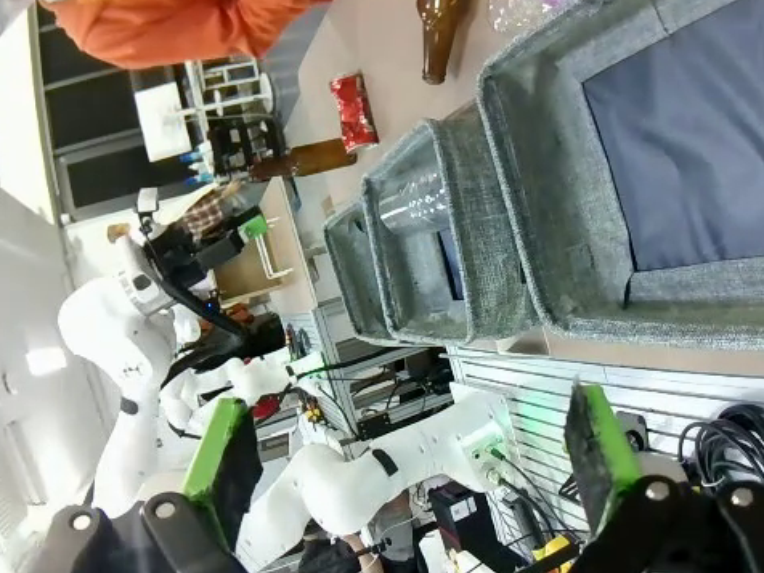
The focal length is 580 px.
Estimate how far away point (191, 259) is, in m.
0.749
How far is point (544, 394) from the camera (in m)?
0.906
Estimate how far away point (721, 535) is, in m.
0.088
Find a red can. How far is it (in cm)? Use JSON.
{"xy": [347, 87], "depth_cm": 89.6}
